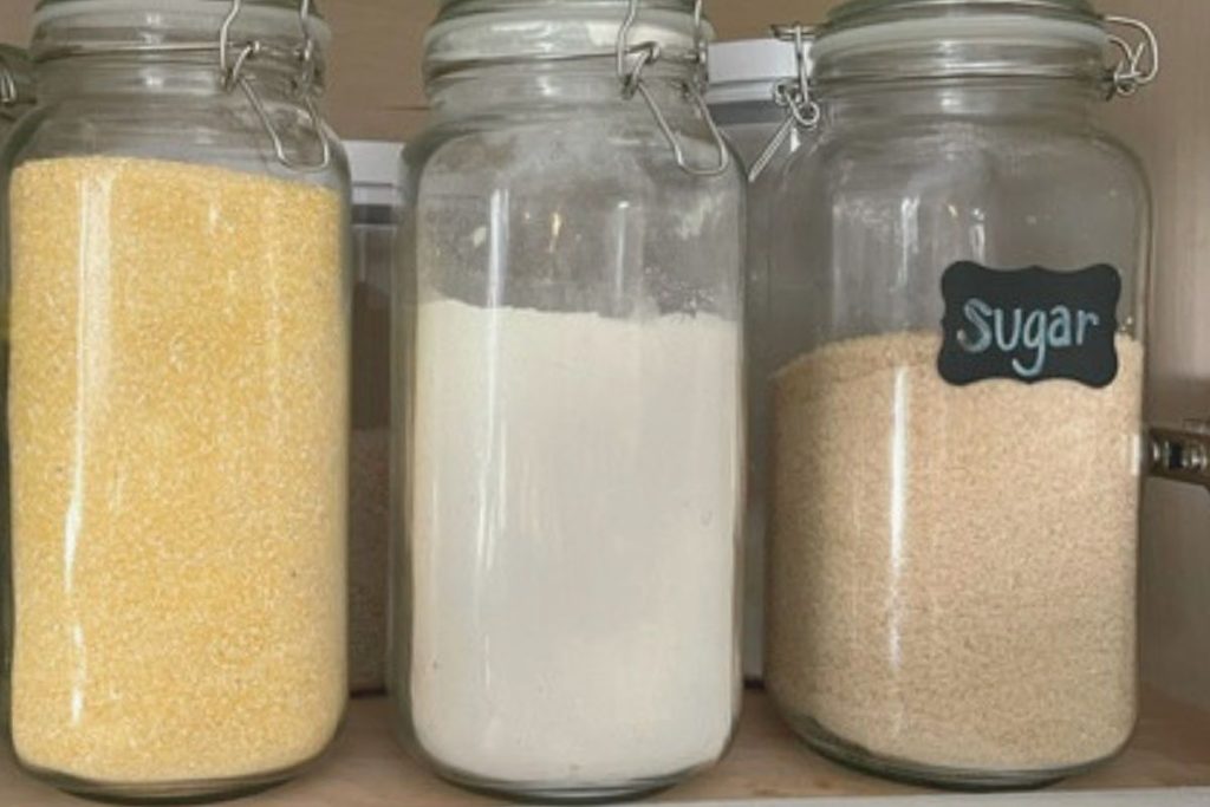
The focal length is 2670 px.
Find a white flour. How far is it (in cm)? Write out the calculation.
Position in the image: (574, 545)
Edges: (571, 785), (574, 316)
Span in the image = √((574 - 571)² + (785 - 316)²) = 469 px
Actual span ≈ 14.0 cm
Depth = focal length · actual span / span in the image = 2670 · 14.0 / 469 = 79.7 cm
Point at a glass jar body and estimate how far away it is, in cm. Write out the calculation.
Position in the image: (945, 467)
Edges: (955, 782), (960, 85)
Span in the image = √((960 - 955)² + (782 - 85)²) = 697 px
Actual span ≈ 21.9 cm
Depth = focal length · actual span / span in the image = 2670 · 21.9 / 697 = 83.9 cm
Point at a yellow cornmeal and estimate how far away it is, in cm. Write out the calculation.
Position in the image: (179, 472)
Edges: (173, 162), (179, 782)
Span in the image = √((179 - 173)² + (782 - 162)²) = 620 px
Actual span ≈ 18.1 cm
Depth = focal length · actual span / span in the image = 2670 · 18.1 / 620 = 77.9 cm
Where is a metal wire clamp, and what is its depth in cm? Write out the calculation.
Position in the image: (791, 97)
Edges: (754, 182), (806, 26)
Span in the image = √((806 - 754)² + (182 - 26)²) = 164 px
Actual span ≈ 5.5 cm
Depth = focal length · actual span / span in the image = 2670 · 5.5 / 164 = 89.5 cm
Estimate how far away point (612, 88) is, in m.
0.828
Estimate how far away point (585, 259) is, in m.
0.799
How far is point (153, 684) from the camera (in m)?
0.779
